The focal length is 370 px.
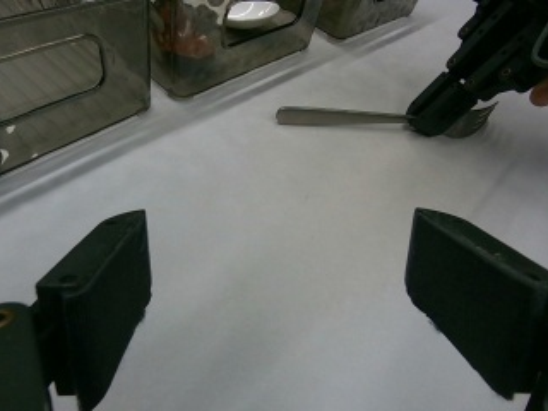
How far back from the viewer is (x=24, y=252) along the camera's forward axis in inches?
6.45

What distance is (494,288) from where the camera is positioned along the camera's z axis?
7.5 cm

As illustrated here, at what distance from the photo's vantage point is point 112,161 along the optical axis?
20.8 cm

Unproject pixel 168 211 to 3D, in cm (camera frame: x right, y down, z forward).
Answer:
(-5.7, 0.3, 19.6)

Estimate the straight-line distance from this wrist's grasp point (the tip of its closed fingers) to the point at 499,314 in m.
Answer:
0.059

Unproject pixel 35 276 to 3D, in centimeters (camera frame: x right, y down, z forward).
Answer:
(-10.7, 3.2, 15.9)

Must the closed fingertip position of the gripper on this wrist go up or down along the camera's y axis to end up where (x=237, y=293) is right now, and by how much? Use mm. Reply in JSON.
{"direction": "down", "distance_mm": 35}

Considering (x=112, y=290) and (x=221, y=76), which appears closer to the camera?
(x=112, y=290)

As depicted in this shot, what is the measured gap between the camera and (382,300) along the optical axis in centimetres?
19.4

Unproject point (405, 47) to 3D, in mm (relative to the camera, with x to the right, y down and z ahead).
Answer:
(131, -159, 381)

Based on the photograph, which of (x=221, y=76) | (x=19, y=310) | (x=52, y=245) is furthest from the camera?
(x=221, y=76)

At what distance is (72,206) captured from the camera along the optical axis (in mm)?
185

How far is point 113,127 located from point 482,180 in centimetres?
25.4

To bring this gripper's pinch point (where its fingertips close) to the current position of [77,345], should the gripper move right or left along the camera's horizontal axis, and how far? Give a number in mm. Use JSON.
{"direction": "left", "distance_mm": 37}

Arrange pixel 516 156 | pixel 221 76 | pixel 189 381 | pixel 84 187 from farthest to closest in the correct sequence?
pixel 516 156
pixel 221 76
pixel 84 187
pixel 189 381

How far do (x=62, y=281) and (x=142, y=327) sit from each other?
0.103m

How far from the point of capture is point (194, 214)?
0.199 m

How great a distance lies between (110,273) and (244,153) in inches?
6.77

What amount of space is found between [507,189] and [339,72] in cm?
15.8

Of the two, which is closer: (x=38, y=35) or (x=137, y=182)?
(x=38, y=35)

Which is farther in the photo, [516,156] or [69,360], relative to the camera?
[516,156]

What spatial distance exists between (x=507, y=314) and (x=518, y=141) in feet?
0.988

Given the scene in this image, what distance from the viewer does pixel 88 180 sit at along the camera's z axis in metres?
0.196

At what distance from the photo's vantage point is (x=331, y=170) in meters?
0.245

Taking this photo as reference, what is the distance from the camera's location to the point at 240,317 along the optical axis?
0.559 ft

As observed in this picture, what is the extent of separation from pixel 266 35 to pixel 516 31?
163mm

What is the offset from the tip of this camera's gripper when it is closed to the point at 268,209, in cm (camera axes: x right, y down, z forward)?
(-0.6, -0.5, 9.9)
